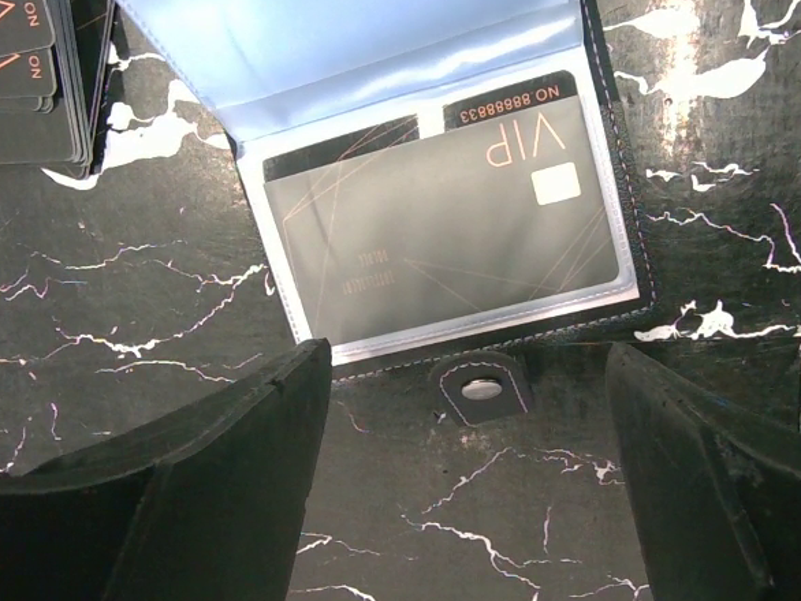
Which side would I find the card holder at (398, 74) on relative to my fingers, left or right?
left
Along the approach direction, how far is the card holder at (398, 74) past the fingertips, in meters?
0.052 meters
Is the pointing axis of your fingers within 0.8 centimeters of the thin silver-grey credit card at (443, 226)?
no
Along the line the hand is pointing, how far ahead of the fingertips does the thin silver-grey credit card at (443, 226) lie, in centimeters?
2.9 centimeters
